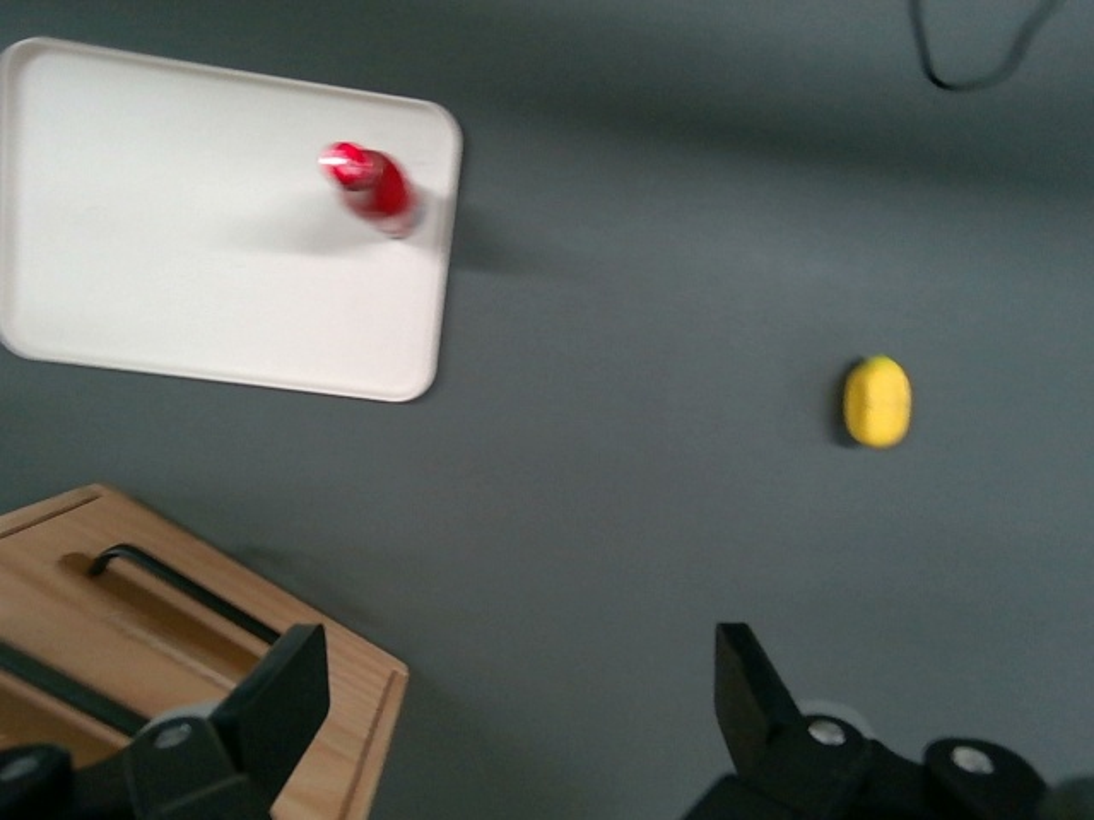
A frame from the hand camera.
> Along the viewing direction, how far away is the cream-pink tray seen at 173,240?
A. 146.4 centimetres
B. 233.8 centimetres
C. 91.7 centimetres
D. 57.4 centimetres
D
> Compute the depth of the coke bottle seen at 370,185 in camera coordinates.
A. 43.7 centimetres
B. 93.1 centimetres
A
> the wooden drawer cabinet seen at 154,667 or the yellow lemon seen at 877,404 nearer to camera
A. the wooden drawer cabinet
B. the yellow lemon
A
